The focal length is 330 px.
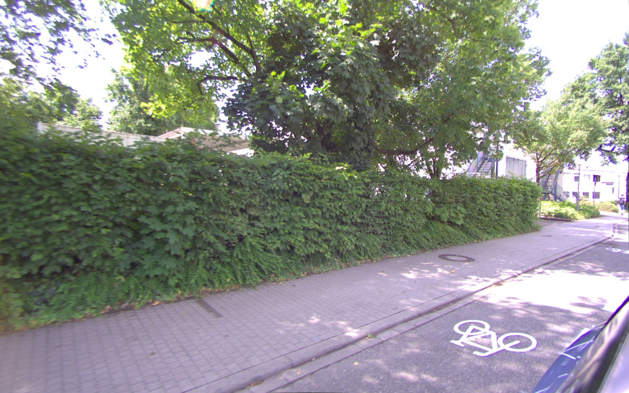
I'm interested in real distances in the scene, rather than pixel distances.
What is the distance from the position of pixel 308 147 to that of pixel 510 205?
8.48m

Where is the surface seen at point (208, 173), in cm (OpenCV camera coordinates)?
(-146, -27, 465)

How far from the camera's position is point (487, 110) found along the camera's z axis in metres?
8.76

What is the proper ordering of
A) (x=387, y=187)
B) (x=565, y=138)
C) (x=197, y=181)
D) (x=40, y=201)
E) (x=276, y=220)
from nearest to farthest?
(x=40, y=201), (x=197, y=181), (x=276, y=220), (x=387, y=187), (x=565, y=138)

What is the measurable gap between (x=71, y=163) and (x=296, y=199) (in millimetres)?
3199

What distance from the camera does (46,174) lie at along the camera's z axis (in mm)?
3532

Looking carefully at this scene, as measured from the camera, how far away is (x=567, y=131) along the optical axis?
2169cm

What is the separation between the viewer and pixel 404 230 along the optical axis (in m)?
7.64

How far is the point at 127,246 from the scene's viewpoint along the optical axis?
422 cm

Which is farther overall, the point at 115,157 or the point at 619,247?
the point at 619,247

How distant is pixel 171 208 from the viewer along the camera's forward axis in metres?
4.16

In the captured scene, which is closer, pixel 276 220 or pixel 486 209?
pixel 276 220

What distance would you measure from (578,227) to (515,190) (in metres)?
5.59

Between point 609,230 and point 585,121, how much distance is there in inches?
445

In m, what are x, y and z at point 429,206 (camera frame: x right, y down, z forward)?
(3.07, 0.34, 8.40)

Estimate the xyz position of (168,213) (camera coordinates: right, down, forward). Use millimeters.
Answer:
(-1831, 256, 4191)

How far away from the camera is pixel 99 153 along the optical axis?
13.1 feet

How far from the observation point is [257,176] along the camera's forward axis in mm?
5235

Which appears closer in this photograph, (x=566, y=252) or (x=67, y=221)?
(x=67, y=221)

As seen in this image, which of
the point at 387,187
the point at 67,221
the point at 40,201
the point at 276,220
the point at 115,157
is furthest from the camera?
the point at 387,187

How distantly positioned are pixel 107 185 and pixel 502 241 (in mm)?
10156

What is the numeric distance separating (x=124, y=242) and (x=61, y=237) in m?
0.69

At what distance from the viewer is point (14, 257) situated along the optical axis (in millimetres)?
3412
